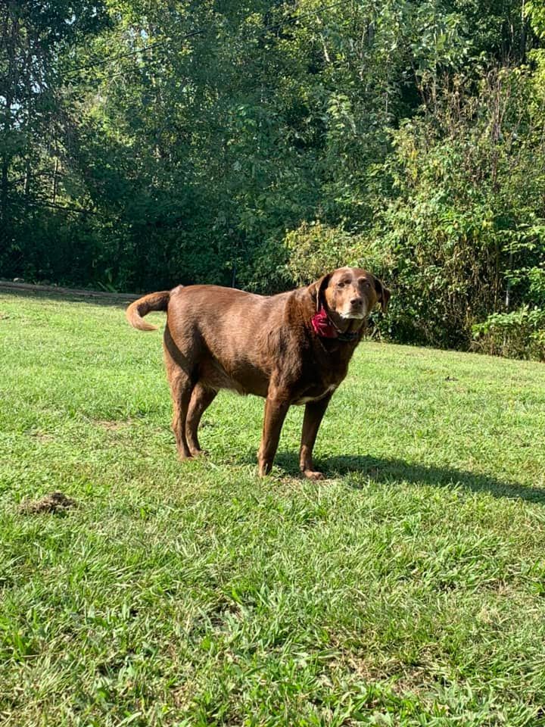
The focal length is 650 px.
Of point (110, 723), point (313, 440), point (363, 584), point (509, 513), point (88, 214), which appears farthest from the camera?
point (88, 214)

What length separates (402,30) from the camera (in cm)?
1872

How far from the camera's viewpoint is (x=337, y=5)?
841 inches

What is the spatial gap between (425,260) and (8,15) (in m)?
15.7

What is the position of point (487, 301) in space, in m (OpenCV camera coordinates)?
(4.12, -1.20, 12.52)

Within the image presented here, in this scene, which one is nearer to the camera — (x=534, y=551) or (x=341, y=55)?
(x=534, y=551)

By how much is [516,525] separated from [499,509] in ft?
0.71

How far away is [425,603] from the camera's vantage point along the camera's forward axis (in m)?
2.56

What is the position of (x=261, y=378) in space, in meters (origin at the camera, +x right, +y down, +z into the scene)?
(-0.07, 0.09, 4.17)

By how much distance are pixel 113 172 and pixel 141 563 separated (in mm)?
19249

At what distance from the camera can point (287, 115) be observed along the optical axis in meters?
23.0

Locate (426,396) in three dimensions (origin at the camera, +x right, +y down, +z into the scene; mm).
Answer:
(1670, 357, 7070)

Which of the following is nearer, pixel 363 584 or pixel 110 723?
pixel 110 723

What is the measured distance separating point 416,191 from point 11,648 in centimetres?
1274

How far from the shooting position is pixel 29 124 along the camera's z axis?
63.5 ft

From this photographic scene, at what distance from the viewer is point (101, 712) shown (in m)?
1.89

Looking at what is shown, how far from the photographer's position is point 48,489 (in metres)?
3.54

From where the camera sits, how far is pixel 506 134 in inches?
516

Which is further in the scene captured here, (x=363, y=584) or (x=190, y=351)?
(x=190, y=351)

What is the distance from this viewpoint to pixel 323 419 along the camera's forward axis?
569 cm

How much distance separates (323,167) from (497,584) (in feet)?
56.5

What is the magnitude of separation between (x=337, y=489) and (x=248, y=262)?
1515 centimetres

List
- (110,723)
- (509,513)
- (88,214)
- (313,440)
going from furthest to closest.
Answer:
(88,214)
(313,440)
(509,513)
(110,723)
